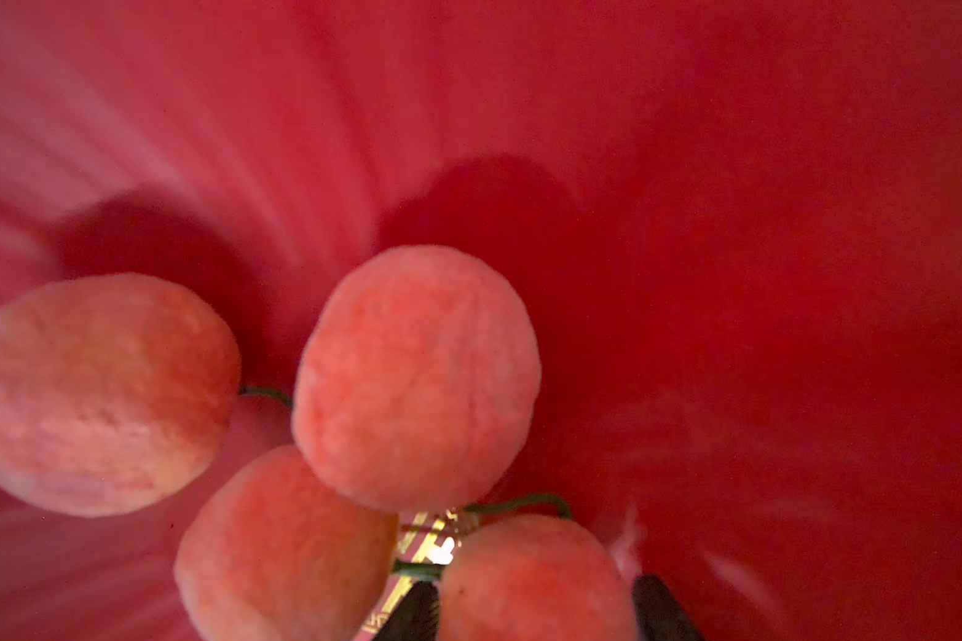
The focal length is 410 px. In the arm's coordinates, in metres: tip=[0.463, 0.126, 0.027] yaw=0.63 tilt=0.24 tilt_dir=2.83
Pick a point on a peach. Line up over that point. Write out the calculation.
Peach: pixel (532, 638)
Where the gripper would land: (537, 603)
Offset right in the image ~ 0.001 m
Offset up in the image ~ 0.010 m (as if seen from straight overhead; perspective puts the point's pixel below the landing spot)
Image right, in the arm's axes = (cos(yaw), sin(yaw)) = (cos(0.63), sin(0.63)) = (0.808, 0.589)
Image up, in the arm's axes = (-sin(yaw), cos(yaw)) = (-0.589, 0.808)
Move = offset right * image right + offset up * image up = 0.001 * (0.808, 0.589) + 0.010 * (-0.589, 0.808) = (-0.005, 0.009) m
Target = tip + move = (0.463, 0.126) + (-0.005, 0.009) = (0.458, 0.135) m
Distance to move = sqrt((-0.005)**2 + 0.009**2) = 0.010 m
Lined up already (within 0.02 m)? 0.010 < 0.02, so yes
